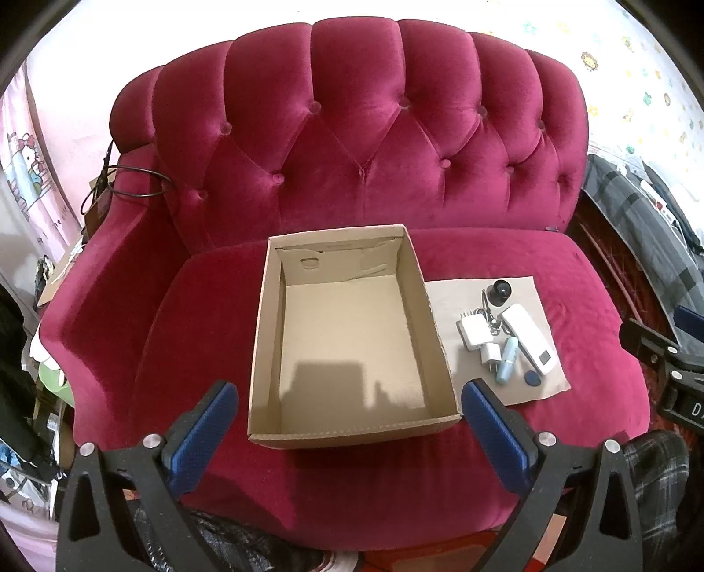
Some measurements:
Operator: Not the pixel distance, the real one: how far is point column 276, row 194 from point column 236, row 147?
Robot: around 14.1 cm
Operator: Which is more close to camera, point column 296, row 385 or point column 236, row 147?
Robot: point column 296, row 385
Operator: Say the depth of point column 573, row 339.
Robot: around 39.1 cm
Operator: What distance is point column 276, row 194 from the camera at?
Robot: around 53.8 cm
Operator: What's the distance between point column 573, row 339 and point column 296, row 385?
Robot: around 52.2 cm
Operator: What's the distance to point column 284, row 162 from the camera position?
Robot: around 49.5 cm
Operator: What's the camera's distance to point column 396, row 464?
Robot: around 30.7 cm
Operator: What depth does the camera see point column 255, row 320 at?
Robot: around 45.8 cm
